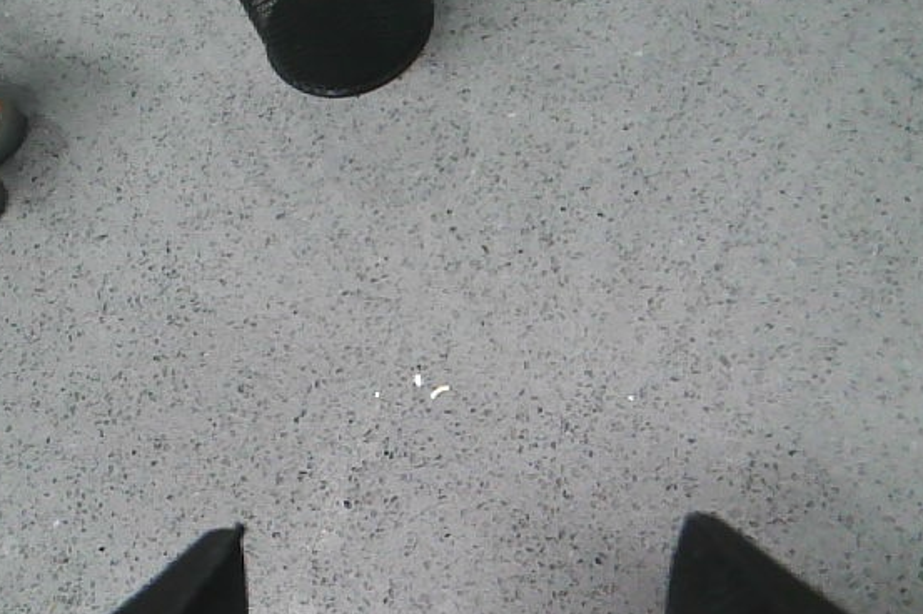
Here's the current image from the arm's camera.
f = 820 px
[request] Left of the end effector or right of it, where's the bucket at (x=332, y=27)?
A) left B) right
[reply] A
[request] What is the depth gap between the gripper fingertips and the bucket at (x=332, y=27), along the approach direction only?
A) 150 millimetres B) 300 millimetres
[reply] B
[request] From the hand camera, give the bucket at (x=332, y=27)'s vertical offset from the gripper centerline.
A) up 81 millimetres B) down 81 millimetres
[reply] A
